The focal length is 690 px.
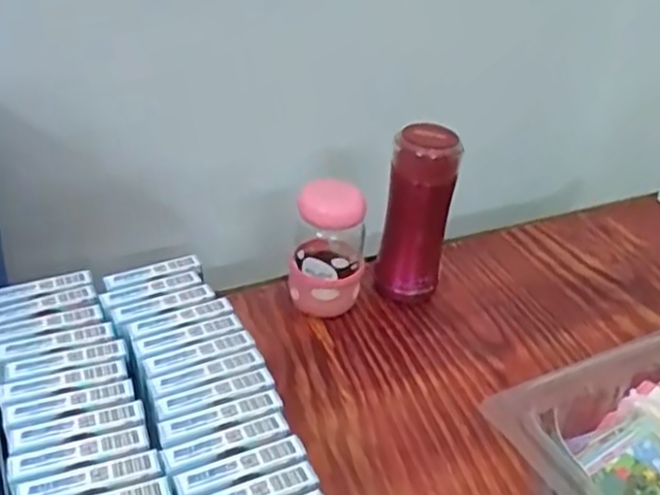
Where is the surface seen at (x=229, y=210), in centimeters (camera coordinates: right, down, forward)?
(-15.3, -5.7, 104.8)

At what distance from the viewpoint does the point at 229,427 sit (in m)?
0.50

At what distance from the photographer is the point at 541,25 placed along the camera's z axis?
1018 millimetres

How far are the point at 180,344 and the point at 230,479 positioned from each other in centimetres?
14.9

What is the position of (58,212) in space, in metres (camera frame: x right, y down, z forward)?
(-0.367, -0.048, 0.933)

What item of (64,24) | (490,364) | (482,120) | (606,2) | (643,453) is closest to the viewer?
(643,453)

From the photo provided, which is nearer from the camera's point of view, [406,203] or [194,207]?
[406,203]

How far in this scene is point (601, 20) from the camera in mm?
1040

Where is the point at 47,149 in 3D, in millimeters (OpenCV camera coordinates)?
(-331, -114, 806)

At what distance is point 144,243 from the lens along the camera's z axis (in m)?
1.04

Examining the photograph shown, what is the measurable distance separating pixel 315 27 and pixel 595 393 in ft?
1.58

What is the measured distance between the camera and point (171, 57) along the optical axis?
669mm

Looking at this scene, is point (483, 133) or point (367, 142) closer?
point (367, 142)

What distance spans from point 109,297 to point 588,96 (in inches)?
34.08

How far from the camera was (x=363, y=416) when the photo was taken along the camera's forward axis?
0.61 m

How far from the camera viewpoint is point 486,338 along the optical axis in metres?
0.70

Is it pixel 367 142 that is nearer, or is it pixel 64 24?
pixel 64 24

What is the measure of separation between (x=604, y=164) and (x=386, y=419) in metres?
0.82

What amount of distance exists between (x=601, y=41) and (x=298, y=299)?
2.250ft

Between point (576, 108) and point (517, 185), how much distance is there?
0.563ft

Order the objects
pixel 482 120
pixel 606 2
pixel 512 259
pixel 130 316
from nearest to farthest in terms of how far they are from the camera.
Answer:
1. pixel 130 316
2. pixel 512 259
3. pixel 606 2
4. pixel 482 120

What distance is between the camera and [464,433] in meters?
0.61

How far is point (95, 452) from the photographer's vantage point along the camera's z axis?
0.48 metres
